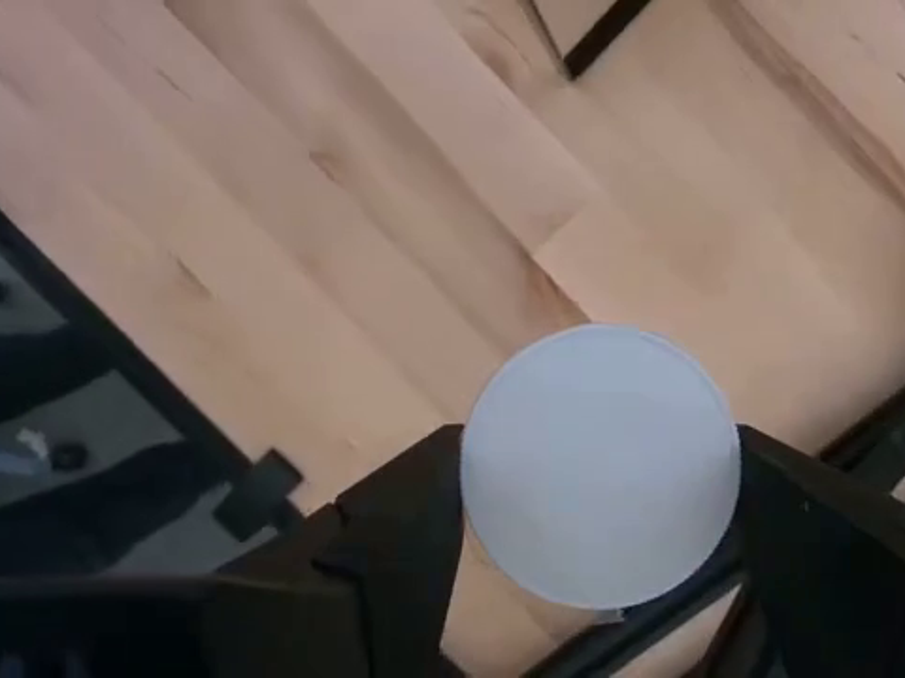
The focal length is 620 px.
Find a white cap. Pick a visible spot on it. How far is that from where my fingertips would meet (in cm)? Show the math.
Where the fingertips would meet: pixel (601, 447), depth ≈ 10.9 cm
White cap: pixel (600, 454), depth ≈ 10.0 cm
Ahead = object depth − fingertip depth = 10.0 − 10.9 = -0.9 cm
Right of the fingertips ≈ -0.1 cm
Down from the fingertips ≈ 0.0 cm
Distance = √(ahead² + right² + down²) = √((-0.9)² + (-0.1)² + 0.0²) = 0.9 cm
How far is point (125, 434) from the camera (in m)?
0.350
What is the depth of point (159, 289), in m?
0.327
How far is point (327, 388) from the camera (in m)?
0.324
